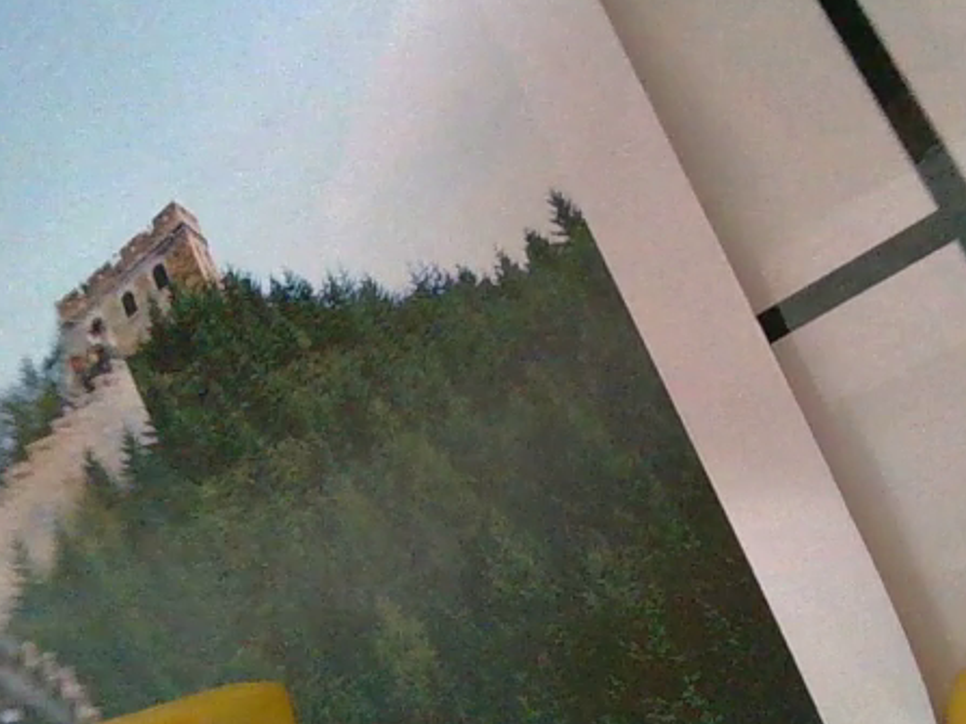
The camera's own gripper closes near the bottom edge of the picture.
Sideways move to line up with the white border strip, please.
right: 1.6 centimetres
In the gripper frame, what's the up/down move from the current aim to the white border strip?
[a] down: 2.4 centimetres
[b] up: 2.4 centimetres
[b]
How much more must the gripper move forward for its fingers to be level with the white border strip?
2.6 centimetres
